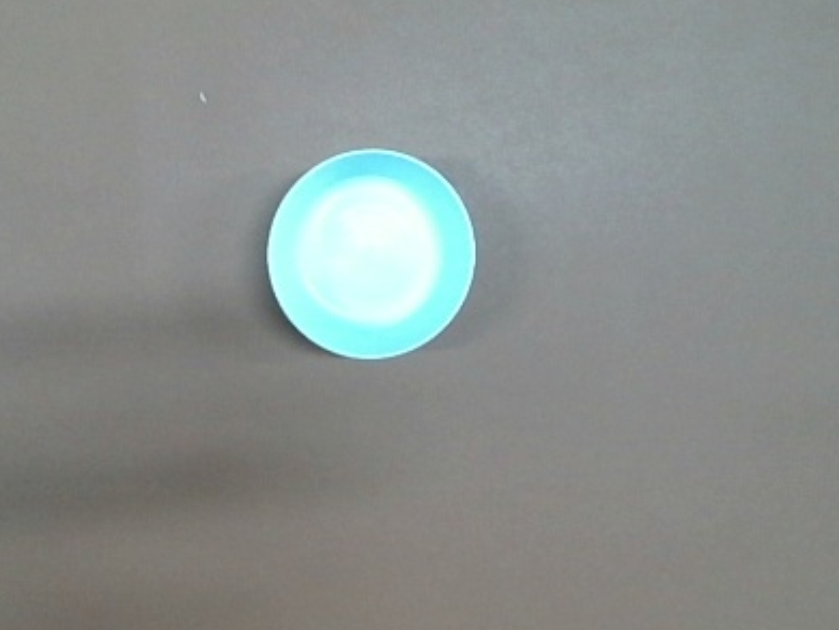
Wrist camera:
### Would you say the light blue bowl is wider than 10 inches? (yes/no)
no

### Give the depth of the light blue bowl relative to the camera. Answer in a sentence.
It's about 20.2 inches away.

